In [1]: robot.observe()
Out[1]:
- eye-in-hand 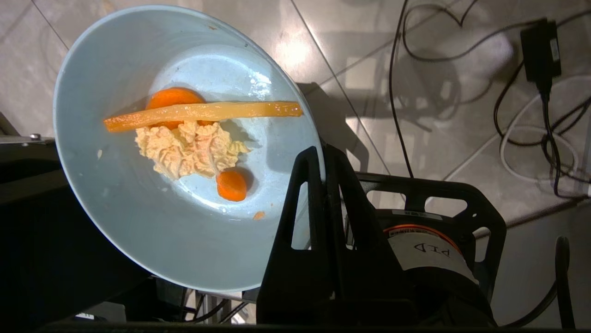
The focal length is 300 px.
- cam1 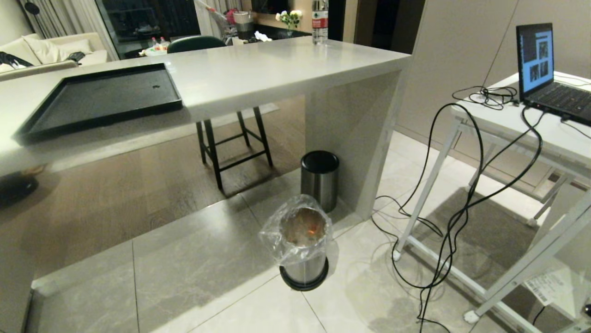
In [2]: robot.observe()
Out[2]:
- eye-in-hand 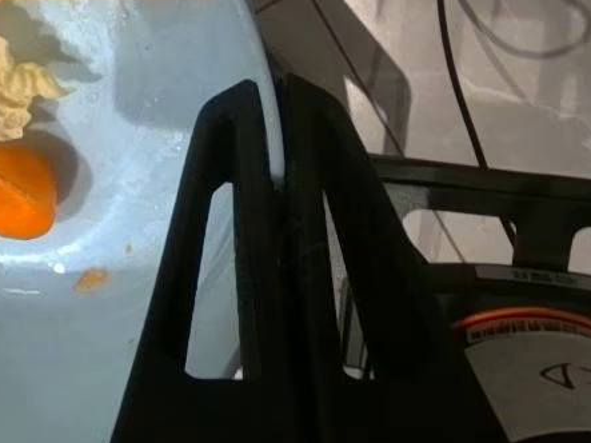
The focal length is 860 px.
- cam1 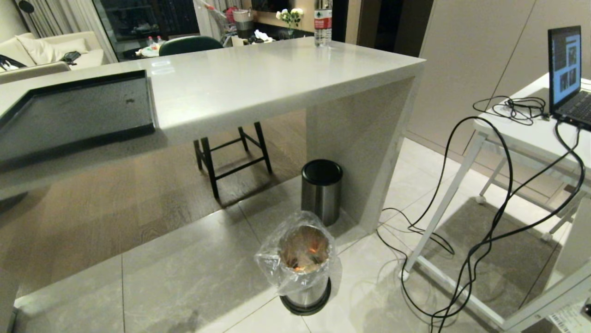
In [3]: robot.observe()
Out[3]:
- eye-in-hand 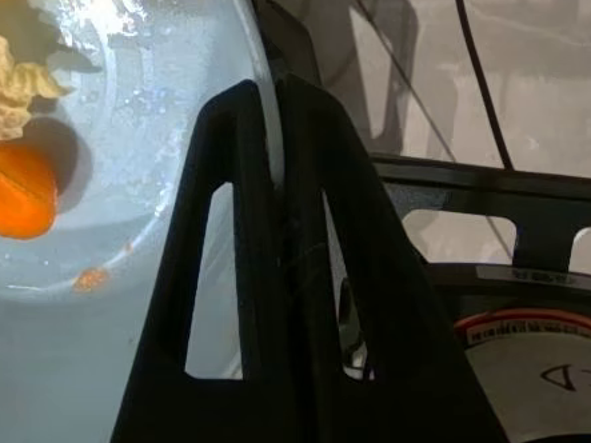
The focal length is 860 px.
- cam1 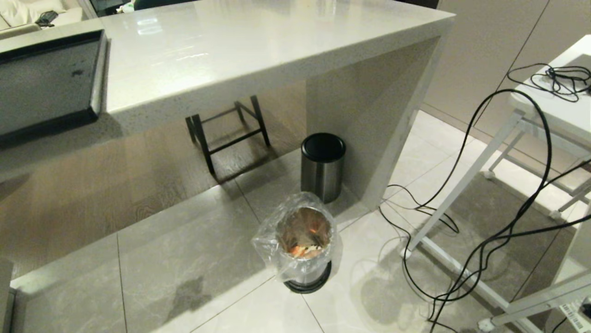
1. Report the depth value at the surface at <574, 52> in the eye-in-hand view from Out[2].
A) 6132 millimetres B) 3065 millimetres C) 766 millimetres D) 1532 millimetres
C)
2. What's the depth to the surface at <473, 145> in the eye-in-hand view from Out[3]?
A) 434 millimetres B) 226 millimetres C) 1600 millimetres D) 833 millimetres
D)
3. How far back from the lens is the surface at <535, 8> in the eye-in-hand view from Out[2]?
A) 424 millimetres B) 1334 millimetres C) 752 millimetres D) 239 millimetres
C)
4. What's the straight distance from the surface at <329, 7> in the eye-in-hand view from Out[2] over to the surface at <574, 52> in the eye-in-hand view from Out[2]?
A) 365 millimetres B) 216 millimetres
B)
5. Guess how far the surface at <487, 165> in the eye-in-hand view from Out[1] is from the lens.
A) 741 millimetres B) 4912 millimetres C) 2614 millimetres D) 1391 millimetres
A)
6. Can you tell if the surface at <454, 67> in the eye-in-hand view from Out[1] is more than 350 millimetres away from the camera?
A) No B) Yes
B)
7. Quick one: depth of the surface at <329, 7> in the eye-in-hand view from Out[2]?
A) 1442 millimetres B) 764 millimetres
B)
